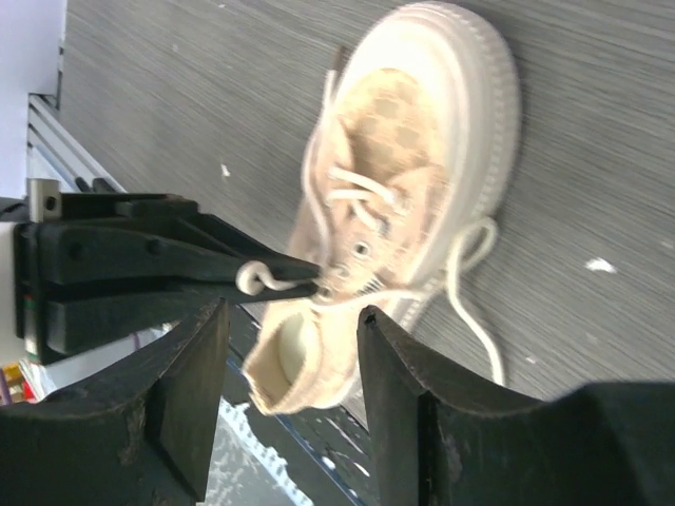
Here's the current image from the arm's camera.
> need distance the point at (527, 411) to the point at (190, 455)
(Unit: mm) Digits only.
75
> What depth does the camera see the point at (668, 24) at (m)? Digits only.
0.197
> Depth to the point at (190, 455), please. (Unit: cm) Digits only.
9.4
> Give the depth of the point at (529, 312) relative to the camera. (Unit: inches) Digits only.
9.9
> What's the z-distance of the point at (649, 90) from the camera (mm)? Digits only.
204
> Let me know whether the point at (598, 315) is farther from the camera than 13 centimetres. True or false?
True.
